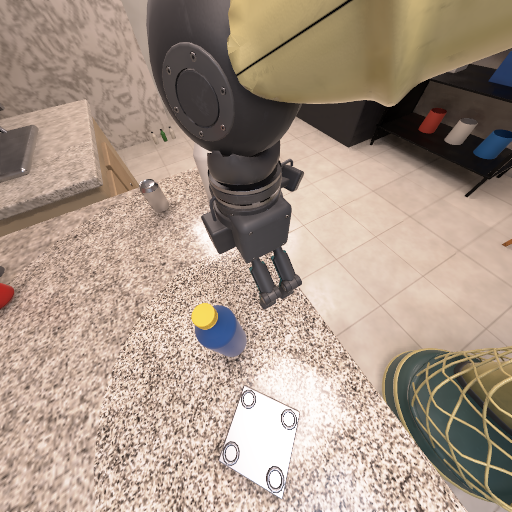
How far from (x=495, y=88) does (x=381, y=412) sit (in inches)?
102.85

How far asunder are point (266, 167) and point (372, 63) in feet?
0.248

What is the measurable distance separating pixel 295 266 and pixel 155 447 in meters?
1.318

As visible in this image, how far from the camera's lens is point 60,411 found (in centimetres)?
42.5

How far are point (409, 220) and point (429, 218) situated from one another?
187 millimetres

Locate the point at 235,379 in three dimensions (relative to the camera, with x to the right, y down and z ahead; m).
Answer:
(-0.048, 0.292, 0.438)

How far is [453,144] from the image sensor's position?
1909 millimetres

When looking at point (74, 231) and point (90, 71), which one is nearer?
point (74, 231)

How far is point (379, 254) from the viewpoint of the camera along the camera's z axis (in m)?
1.562

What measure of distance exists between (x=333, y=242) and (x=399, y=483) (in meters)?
1.483

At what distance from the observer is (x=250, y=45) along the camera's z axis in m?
0.069

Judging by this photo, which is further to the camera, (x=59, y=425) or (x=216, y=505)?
(x=59, y=425)

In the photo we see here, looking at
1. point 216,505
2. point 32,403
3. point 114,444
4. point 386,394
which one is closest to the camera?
point 216,505

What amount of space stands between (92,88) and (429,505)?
3.814m

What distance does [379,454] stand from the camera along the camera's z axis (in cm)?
36.0

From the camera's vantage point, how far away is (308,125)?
2.818m

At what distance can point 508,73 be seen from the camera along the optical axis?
1.459m

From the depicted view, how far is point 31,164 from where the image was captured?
98.0cm

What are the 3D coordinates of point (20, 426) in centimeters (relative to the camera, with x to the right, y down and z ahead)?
(-52.6, 38.1, 41.5)

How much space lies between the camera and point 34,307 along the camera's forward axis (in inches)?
22.29

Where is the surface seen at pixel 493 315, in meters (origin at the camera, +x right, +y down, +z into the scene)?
(1.612, 0.404, 1.260)

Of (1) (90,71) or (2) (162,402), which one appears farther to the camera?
(1) (90,71)

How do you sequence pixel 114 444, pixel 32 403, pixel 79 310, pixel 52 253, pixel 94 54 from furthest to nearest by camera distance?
1. pixel 94 54
2. pixel 52 253
3. pixel 79 310
4. pixel 32 403
5. pixel 114 444
